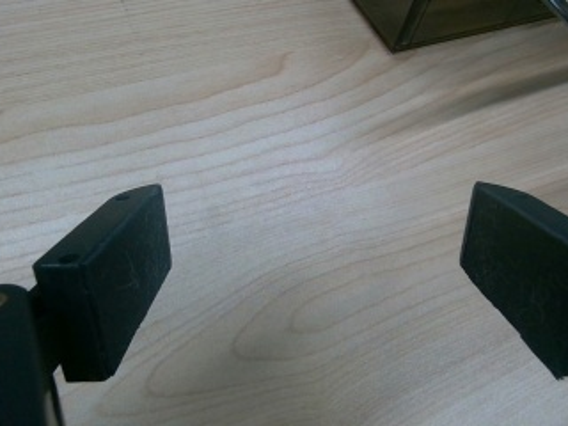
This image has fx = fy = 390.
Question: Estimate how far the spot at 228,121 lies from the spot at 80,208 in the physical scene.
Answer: ~7.2 centimeters

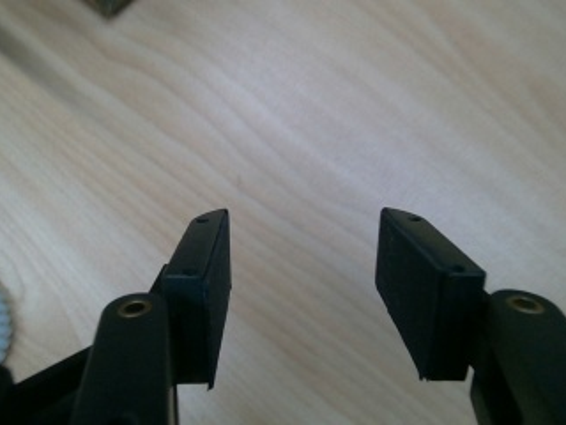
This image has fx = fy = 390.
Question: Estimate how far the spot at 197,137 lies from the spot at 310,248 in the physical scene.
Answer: ~7.5 centimeters

